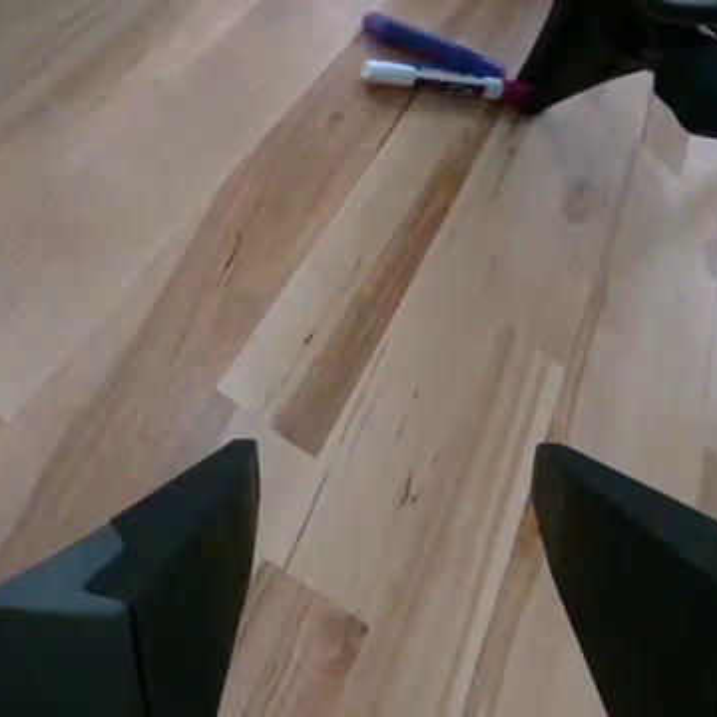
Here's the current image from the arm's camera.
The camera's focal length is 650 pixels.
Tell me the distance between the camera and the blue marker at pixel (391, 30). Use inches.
About 13.4 in.
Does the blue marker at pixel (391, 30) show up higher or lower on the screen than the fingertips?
Higher.
